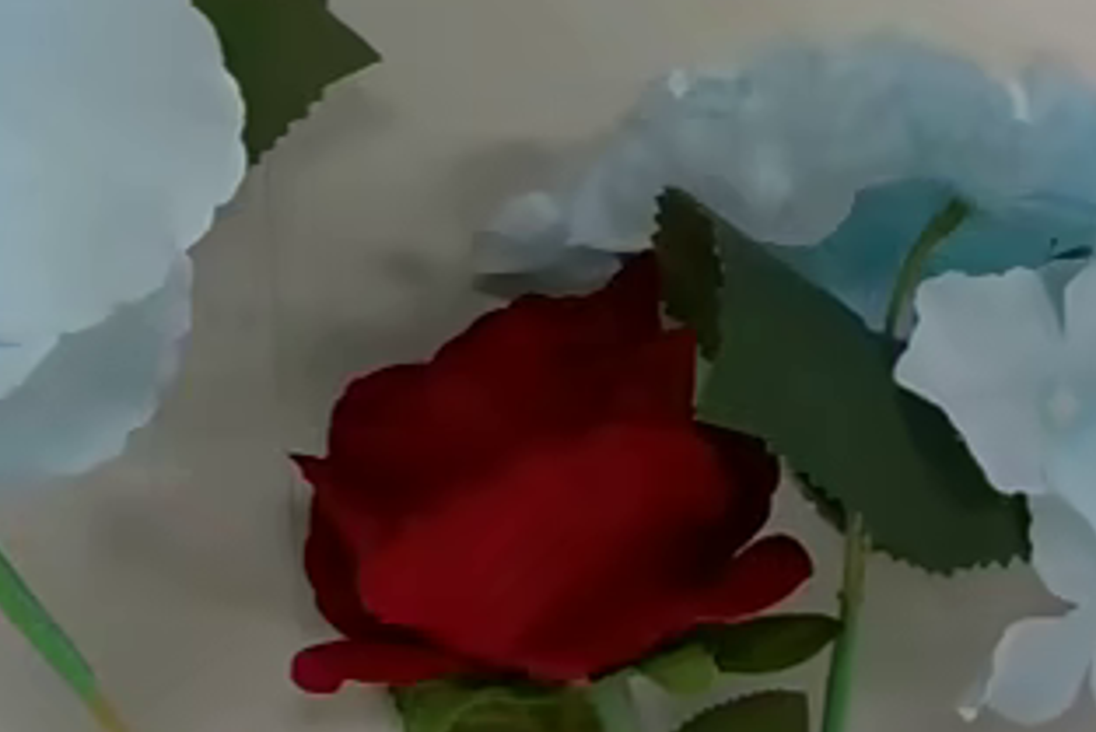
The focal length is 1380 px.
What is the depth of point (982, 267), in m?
0.25
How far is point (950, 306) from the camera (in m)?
0.22
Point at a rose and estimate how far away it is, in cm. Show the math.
Location: (530, 478)
Endpoints: (455, 341), (574, 682)
Apparent size = √((574 - 455)² + (682 - 341)²) = 361 px
True size ≈ 5.9 cm
Depth = focal length × true size / apparent size = 1380 × 5.9 / 361 = 22.6 cm
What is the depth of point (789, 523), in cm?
31.4
